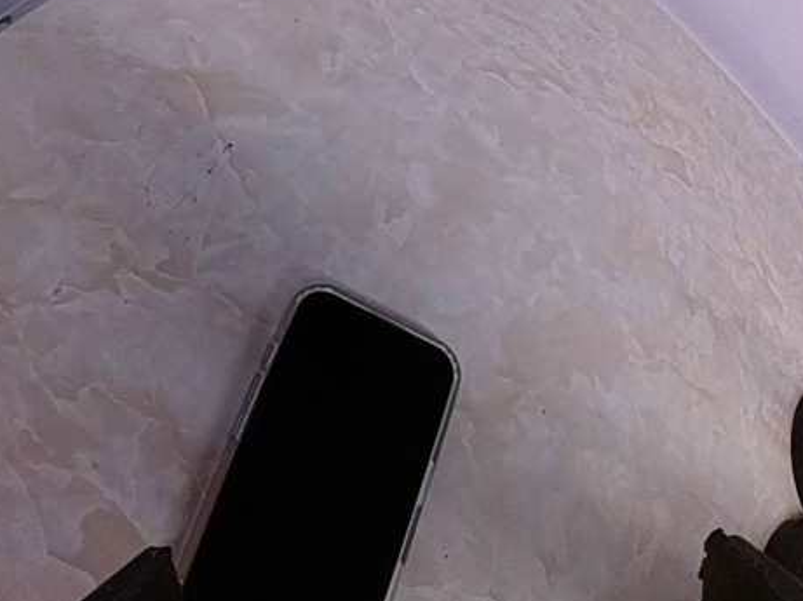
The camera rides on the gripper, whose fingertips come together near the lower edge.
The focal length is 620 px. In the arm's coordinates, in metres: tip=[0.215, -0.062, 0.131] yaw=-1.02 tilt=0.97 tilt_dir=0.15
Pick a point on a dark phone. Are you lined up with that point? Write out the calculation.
Dark phone: at (300, 549)
Where the gripper would land if lowered vertically: (270, 553)
Offset right in the picture ≈ 0.010 m
Offset up in the picture ≈ 0.002 m
Picture right, in the arm's axes = (cos(yaw), sin(yaw)) = (cos(-1.02), sin(-1.02)) = (0.523, -0.852)
Picture up, in the arm's axes = (-sin(yaw), cos(yaw)) = (0.852, 0.523)
Move = offset right × picture right + offset up × picture up = 0.010 × (0.523, -0.852) + 0.002 × (0.852, 0.523) = (0.007, -0.007) m
Goal = tip + move = (0.215, -0.062) + (0.007, -0.007) = (0.222, -0.069) m
Length of the move = √(0.007² + (-0.007)²) = 0.010 m
Lined up (within 0.02 m)? 0.010 < 0.02, so yes
